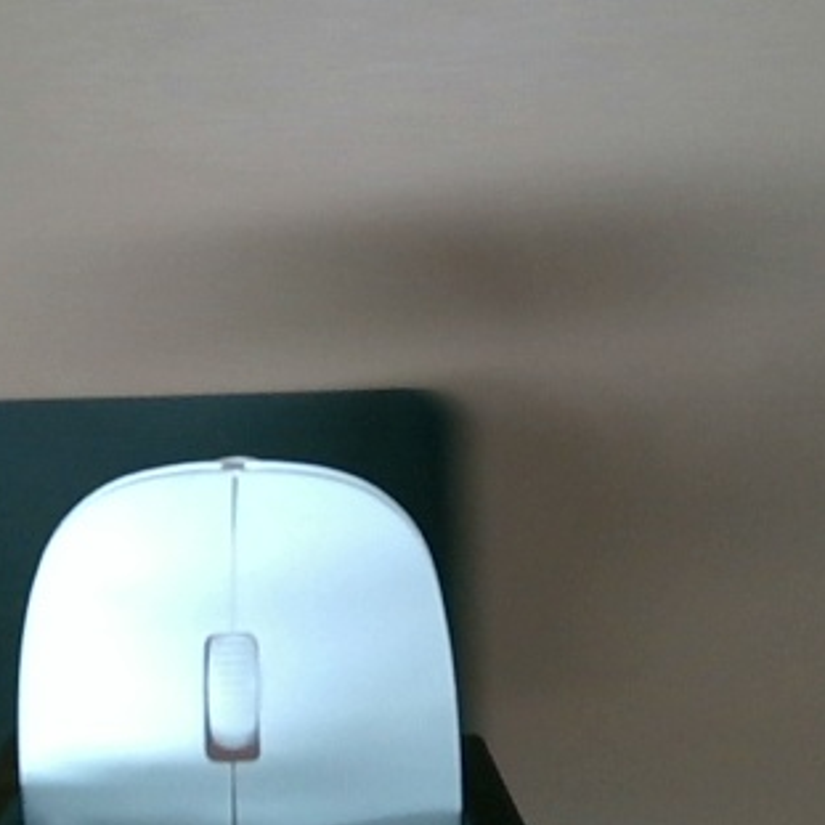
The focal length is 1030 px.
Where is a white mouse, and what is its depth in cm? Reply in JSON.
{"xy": [237, 698], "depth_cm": 13.7}
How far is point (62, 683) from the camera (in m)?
0.136
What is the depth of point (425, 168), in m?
0.231
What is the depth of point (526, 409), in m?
0.243
